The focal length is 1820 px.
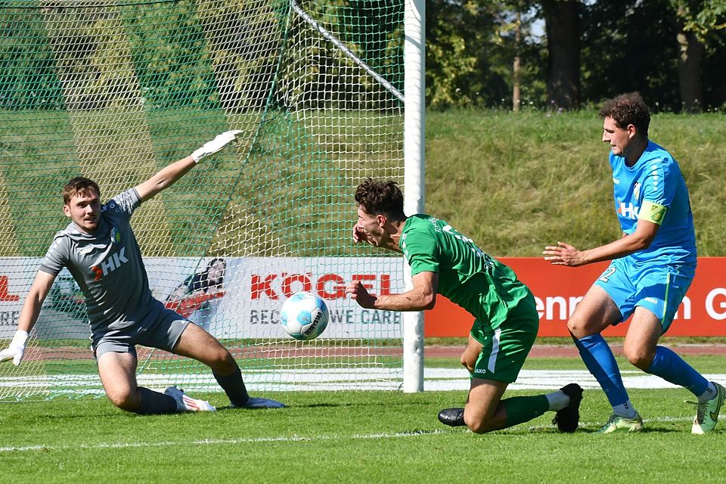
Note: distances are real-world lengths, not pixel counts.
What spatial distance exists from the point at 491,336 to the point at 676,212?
1.58 metres

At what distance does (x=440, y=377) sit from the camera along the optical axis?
20125 mm

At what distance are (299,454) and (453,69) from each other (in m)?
47.9

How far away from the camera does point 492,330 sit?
1101cm

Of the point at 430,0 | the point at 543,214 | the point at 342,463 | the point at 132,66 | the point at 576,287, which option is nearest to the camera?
the point at 342,463

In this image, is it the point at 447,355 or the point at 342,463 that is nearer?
the point at 342,463

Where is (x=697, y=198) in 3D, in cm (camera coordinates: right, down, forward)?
(723, -94, 3941)

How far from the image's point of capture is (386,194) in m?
10.5

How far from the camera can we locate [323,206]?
22703mm

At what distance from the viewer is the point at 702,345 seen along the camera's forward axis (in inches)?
1155

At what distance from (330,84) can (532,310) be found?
996cm

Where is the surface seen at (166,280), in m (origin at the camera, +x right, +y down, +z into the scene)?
(-2.30, 0.45, 21.36)

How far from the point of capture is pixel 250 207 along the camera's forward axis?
23.1 m

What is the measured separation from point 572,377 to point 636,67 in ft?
142

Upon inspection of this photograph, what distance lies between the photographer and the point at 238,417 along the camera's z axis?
13.5 metres

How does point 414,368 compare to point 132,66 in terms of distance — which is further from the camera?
point 132,66

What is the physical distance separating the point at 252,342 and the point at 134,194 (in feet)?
29.2

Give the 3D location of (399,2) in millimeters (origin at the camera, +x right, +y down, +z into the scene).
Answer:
(378, -2467, 18797)

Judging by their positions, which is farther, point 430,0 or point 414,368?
point 430,0

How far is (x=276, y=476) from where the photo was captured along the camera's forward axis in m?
9.12

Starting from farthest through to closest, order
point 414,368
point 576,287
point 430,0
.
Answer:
point 430,0
point 576,287
point 414,368

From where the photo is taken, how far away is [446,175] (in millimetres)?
40937

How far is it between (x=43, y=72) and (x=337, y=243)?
184 inches
